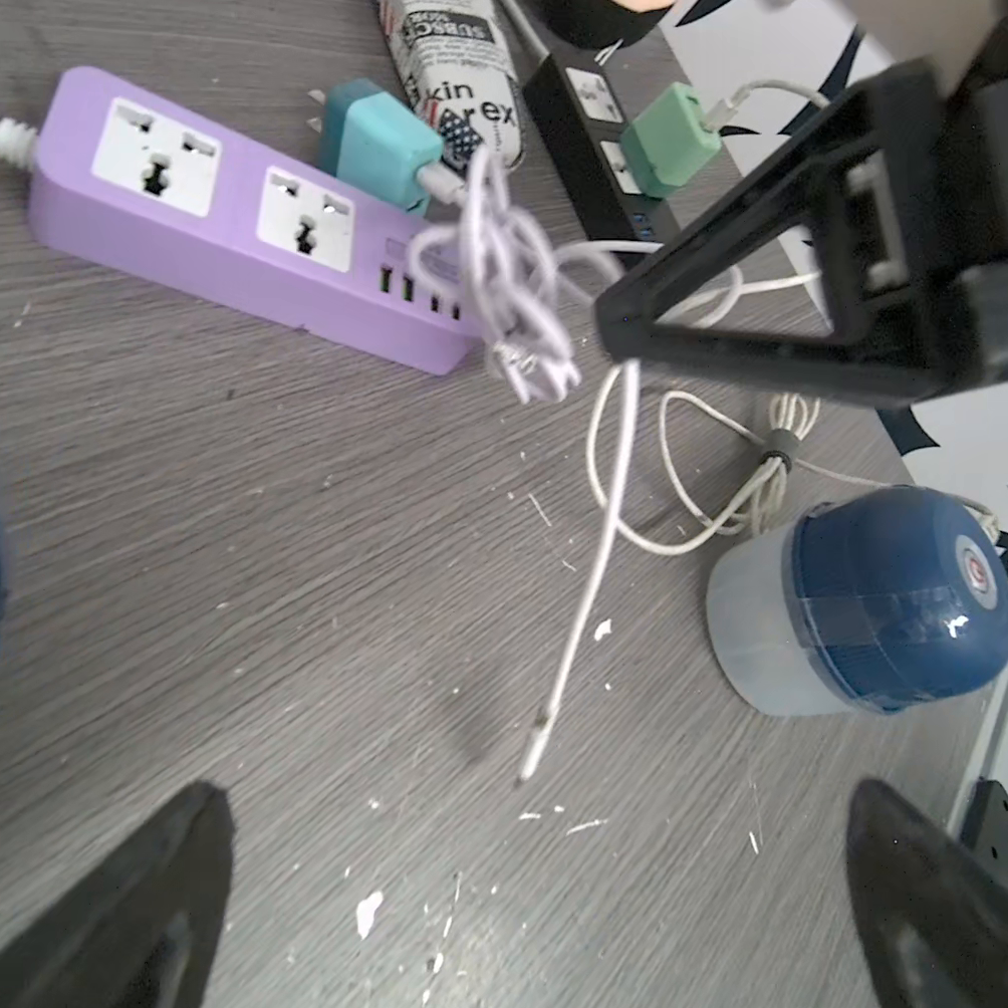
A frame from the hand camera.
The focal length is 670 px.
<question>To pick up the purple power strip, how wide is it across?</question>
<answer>roughly 56 millimetres</answer>
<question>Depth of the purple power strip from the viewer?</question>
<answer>I'd estimate 217 millimetres.</answer>
